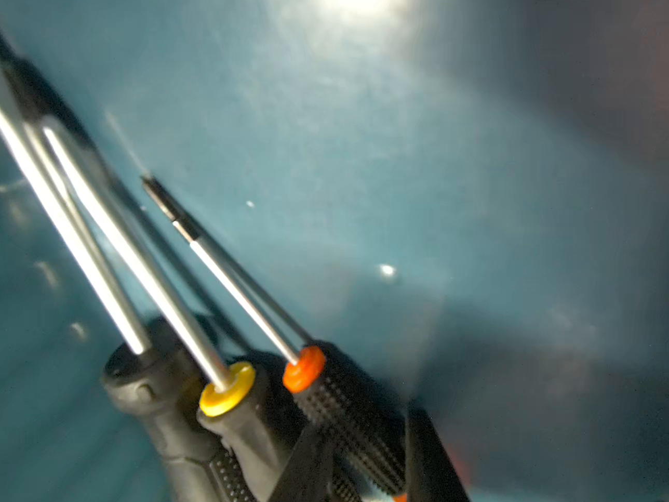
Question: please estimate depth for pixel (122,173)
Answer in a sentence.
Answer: Measured from the camera, pixel (122,173) is 3.1 in away.

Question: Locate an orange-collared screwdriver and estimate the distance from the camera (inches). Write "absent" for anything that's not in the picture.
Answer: (304,368), 3.5 in

